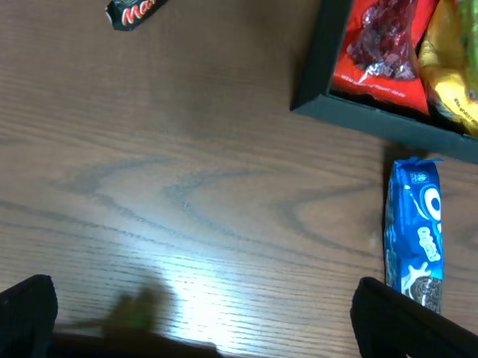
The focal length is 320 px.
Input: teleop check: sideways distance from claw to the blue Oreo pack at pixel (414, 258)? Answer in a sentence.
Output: It's 7.8 inches to the right.
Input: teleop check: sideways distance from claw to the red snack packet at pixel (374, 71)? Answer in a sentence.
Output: It's 6.0 inches to the right.
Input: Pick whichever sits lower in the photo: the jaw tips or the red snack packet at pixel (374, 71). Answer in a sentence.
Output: In the photo, the jaw tips appear lower than the red snack packet at pixel (374, 71).
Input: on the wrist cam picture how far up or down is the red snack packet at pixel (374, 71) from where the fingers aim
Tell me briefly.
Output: Target offset 1.3 inches up.
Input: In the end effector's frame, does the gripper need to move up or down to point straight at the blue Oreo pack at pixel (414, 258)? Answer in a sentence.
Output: Move the gripper down.
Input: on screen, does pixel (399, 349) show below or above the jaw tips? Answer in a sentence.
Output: In the image, pixel (399, 349) is below the jaw tips.
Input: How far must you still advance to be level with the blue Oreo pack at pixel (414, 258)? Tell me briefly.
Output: Roughly 6.5 inches.
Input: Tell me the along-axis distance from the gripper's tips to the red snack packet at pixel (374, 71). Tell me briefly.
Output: 8.9 inches along the approach axis.
